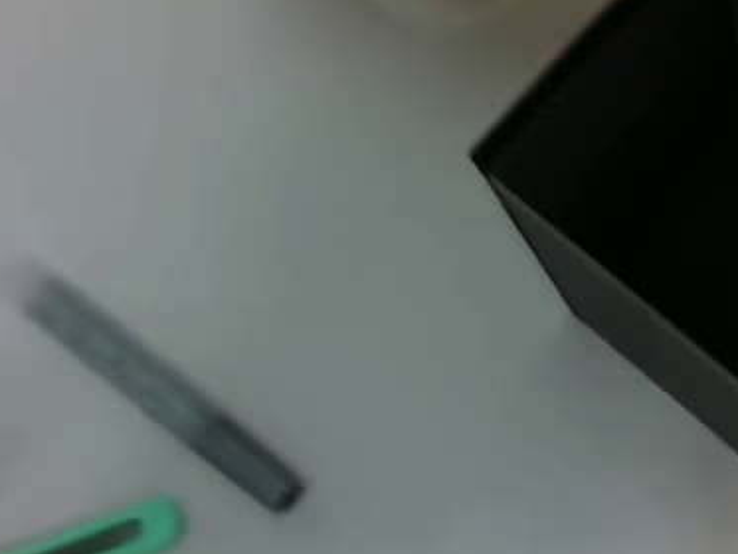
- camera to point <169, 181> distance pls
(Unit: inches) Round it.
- approx. 15 inches
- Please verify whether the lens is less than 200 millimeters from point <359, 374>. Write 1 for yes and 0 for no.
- 0
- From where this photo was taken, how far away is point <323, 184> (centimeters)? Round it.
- approx. 37 centimeters
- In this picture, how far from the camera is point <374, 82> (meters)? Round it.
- approx. 0.38 meters
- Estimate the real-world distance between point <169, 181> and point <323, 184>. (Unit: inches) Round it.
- approx. 2 inches
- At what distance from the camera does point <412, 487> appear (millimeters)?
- approx. 329 millimeters
